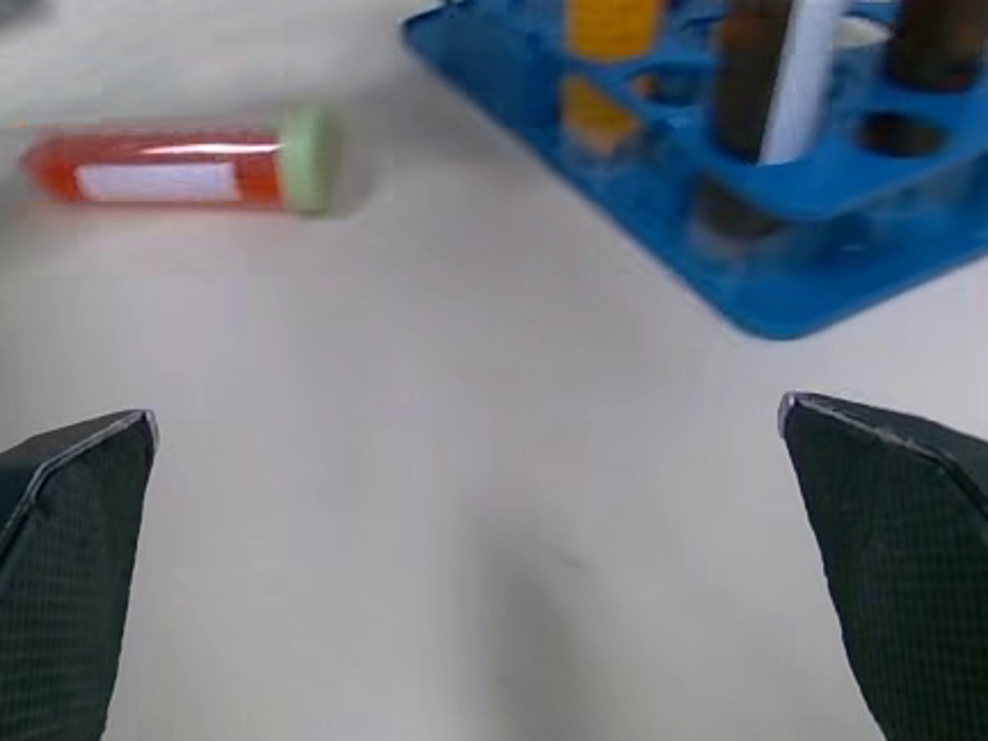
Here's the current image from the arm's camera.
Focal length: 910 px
The light-green cap @ [309, 131] is how far from the camera? I need it in inches.
11.2
Measure the light-green cap @ [309, 131] for me, longest side. I need it in inches.
1.4
